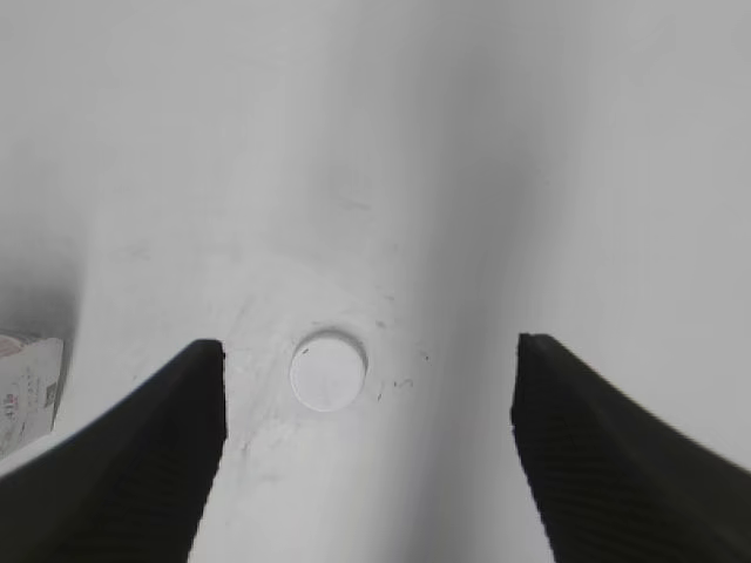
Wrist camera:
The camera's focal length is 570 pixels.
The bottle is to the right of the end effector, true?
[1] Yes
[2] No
2
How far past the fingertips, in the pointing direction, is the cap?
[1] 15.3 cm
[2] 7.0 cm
1
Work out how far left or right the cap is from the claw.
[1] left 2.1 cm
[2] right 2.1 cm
1
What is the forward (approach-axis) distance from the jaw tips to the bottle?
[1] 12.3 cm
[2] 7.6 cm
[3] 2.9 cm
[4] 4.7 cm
1
